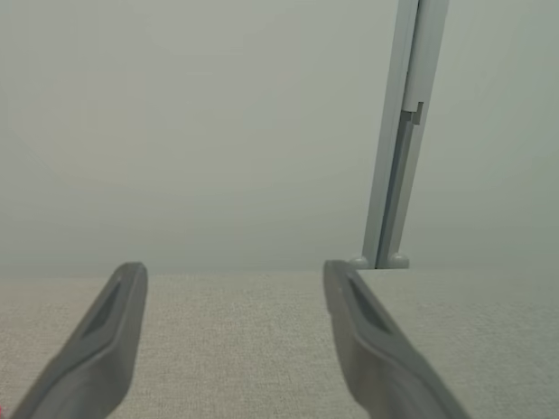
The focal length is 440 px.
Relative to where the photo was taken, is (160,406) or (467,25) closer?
(160,406)

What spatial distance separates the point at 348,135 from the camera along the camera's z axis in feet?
2.30

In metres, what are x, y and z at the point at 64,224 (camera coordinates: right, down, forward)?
(-0.330, 0.023, 0.659)

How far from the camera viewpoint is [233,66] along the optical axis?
632mm

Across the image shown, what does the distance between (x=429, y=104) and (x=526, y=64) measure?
6.06 inches

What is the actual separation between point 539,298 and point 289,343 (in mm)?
259

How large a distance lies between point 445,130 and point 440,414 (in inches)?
28.52

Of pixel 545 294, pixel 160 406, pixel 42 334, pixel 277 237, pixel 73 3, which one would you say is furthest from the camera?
pixel 277 237

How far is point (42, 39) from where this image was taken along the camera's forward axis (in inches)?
22.44

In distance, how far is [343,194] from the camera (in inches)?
28.93

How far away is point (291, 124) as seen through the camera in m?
0.68

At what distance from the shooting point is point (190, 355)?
1.016ft

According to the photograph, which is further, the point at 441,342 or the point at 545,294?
the point at 545,294

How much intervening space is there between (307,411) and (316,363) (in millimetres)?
48

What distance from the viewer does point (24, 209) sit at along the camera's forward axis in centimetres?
63.9

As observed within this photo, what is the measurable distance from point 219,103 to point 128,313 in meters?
0.59

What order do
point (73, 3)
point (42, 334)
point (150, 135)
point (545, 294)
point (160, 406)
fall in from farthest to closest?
point (150, 135)
point (73, 3)
point (545, 294)
point (42, 334)
point (160, 406)

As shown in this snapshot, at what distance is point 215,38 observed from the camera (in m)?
0.61

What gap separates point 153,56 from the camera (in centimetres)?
60.6

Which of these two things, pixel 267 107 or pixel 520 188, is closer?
pixel 267 107

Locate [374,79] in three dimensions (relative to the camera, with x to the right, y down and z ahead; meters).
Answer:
(0.137, -0.189, 0.679)

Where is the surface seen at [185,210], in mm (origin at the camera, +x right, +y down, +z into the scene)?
(-147, 3, 690)

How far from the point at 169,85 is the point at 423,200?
44.9 centimetres
